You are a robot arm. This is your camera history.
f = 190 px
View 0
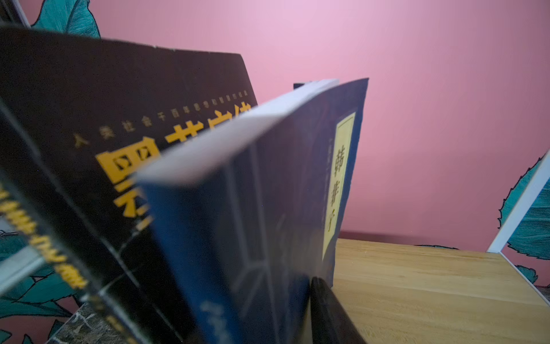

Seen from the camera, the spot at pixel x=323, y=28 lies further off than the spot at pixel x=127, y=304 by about 23.6 cm.
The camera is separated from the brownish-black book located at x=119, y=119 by 6.9 cm.
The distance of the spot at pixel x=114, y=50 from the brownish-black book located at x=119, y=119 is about 2.4 cm.
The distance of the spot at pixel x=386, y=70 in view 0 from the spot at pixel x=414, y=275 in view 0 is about 27.5 cm.
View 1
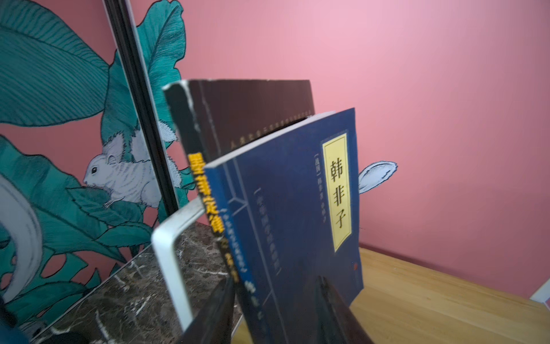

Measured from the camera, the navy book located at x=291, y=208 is 11.6 cm away.
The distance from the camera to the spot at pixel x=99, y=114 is 45.0 cm.
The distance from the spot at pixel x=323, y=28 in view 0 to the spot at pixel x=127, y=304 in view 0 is 36.8 cm.
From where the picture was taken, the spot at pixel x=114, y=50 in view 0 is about 7.1 cm away.
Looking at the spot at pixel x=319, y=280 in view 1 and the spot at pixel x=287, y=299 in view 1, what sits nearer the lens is the spot at pixel x=319, y=280 in view 1.
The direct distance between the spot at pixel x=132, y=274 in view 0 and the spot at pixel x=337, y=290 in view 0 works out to 19.0 cm.
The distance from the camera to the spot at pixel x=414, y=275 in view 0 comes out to 20.2 cm.
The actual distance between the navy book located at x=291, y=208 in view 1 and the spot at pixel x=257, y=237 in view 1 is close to 3.0 cm.
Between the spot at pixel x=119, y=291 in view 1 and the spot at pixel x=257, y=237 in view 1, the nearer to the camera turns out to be the spot at pixel x=257, y=237 in view 1.
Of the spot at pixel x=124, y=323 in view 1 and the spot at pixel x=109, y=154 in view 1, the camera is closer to the spot at pixel x=124, y=323 in view 1.
